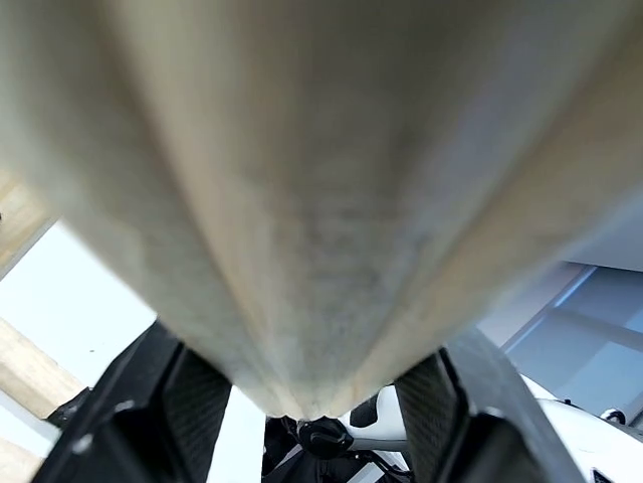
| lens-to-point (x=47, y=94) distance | 0.033 metres |
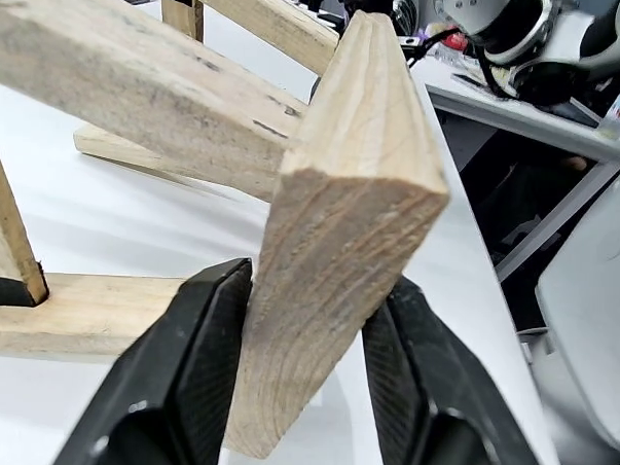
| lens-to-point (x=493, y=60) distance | 0.315 metres |
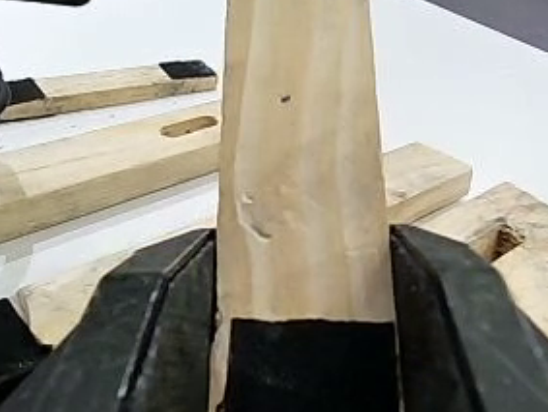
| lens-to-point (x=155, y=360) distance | 0.067 metres |
